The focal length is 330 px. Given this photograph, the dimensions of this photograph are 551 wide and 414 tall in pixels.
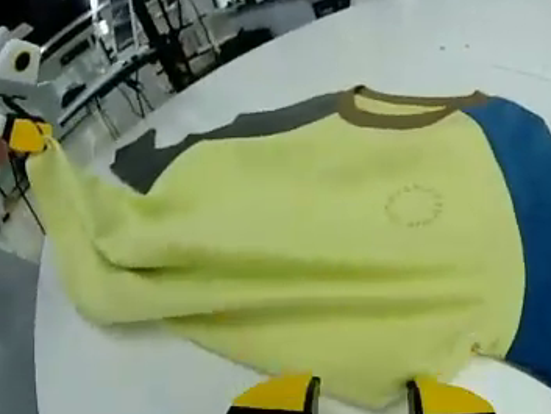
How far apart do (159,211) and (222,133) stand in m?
0.141

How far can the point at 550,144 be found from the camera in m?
0.162

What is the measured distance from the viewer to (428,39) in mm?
384

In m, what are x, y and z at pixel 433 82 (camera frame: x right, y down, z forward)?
(0.150, -0.129, 0.286)

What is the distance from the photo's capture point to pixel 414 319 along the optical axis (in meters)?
0.130

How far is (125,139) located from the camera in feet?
1.946

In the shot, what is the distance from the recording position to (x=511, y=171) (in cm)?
16.0

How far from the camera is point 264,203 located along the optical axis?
9.05 inches

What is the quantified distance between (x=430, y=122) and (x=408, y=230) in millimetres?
111

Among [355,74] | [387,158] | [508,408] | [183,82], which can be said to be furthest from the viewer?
[183,82]

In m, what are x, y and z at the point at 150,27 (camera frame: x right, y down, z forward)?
(-0.375, -0.492, 0.781)

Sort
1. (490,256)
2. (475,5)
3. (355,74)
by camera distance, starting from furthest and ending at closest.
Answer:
(475,5) → (355,74) → (490,256)

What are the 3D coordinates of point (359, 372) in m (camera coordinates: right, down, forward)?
(0.033, 0.070, 0.123)

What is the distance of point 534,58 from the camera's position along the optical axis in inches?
10.19

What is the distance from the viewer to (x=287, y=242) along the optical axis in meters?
0.189

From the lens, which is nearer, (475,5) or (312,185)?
(312,185)

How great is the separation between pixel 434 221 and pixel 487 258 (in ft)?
0.124

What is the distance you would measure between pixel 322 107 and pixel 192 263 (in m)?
0.200

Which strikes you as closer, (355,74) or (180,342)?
(180,342)

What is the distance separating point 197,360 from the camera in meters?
0.169

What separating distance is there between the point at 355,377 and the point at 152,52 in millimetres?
818

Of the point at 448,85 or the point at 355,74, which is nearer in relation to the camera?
the point at 448,85

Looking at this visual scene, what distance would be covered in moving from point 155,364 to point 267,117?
0.267 meters
